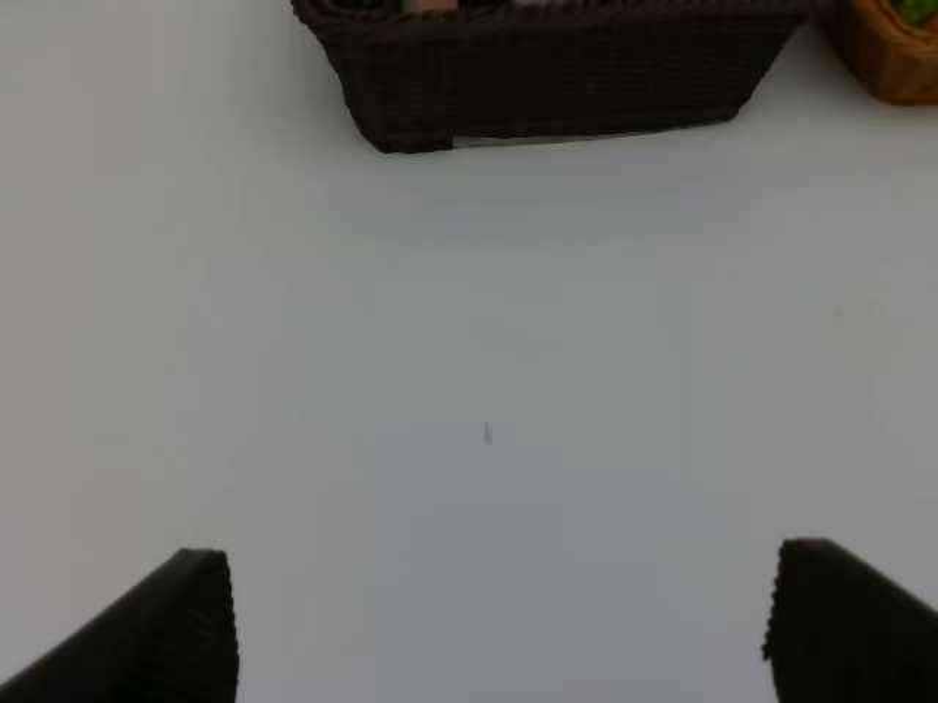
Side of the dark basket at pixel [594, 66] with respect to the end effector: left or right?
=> right
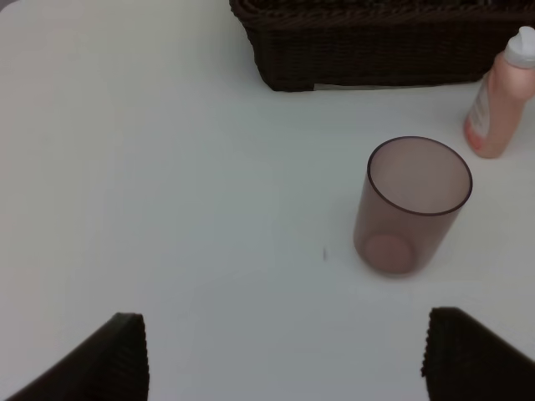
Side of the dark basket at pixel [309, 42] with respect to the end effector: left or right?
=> right
